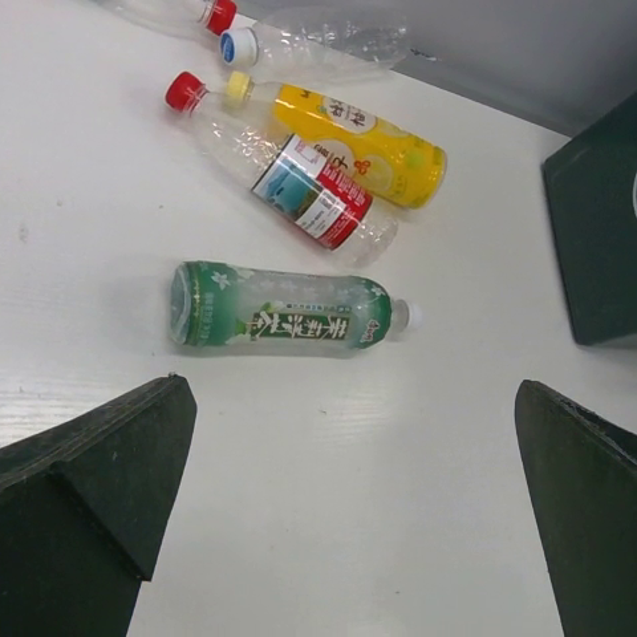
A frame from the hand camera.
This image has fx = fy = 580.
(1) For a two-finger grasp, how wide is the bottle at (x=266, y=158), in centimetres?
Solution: 6.1 centimetres, roughly.
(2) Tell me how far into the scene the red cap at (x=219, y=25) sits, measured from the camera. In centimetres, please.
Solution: Around 51.3 centimetres.
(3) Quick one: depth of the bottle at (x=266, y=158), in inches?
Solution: Approximately 19.0 inches.
